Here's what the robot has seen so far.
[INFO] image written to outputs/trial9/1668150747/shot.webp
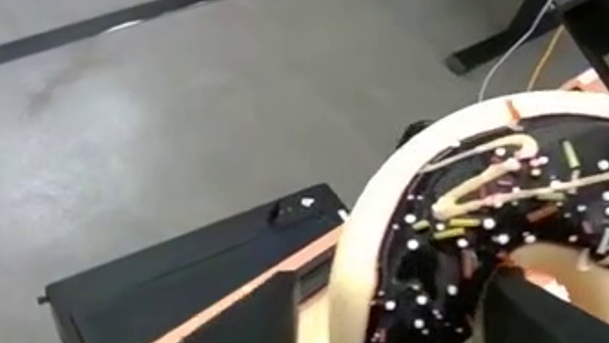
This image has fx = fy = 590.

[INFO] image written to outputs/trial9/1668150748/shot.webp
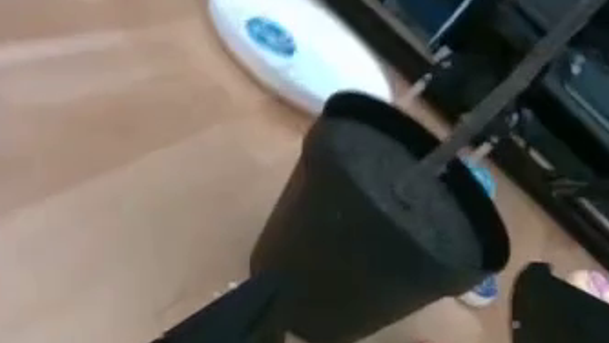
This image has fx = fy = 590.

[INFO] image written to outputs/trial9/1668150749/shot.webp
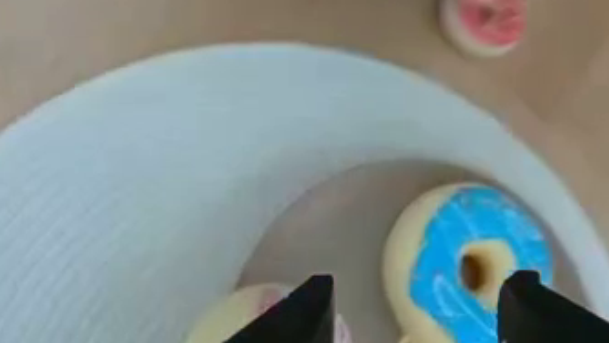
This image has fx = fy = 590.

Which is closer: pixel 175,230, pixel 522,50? pixel 175,230
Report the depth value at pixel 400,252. 0.8 ft
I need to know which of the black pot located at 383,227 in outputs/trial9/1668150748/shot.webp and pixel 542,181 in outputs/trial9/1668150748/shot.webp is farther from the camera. pixel 542,181 in outputs/trial9/1668150748/shot.webp
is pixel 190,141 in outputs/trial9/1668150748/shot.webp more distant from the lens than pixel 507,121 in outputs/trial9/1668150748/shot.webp no
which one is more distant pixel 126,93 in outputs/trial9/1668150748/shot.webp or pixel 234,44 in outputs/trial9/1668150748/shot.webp pixel 234,44 in outputs/trial9/1668150748/shot.webp
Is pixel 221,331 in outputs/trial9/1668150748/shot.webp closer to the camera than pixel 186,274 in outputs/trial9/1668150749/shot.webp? yes
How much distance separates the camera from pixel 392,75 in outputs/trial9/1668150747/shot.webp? 6.5 ft
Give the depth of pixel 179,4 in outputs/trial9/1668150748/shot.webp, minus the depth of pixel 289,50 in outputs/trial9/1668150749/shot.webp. 0.7 ft
